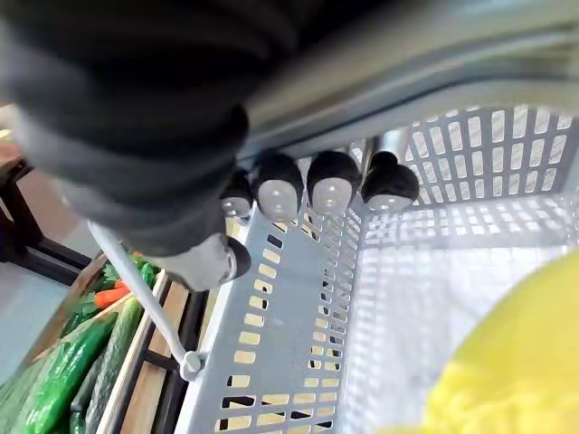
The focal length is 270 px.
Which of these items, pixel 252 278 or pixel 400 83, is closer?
pixel 400 83

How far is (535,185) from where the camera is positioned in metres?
0.251

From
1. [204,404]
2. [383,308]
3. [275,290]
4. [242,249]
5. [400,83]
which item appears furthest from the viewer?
[383,308]

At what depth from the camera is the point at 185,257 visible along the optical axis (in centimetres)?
8.2

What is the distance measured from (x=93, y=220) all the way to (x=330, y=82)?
0.212 ft

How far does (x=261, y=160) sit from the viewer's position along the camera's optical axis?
0.296 feet

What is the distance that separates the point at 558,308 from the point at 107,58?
221 millimetres

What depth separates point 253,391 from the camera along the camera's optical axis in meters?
0.196

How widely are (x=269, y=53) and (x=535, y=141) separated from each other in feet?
0.854

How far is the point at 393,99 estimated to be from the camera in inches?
2.66

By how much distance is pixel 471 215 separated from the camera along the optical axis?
0.939 ft

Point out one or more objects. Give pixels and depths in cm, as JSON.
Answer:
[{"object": "cabbage", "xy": [506, 361], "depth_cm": 15.1}]

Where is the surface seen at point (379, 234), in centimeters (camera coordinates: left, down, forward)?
(-11.8, 0.8, 33.2)

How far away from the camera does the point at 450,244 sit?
0.287 metres

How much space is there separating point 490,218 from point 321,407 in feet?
0.814

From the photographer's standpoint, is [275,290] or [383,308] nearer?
[275,290]

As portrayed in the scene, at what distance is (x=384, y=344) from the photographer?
0.277 m

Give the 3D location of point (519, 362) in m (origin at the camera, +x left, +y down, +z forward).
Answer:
(-0.128, 0.073, 0.145)
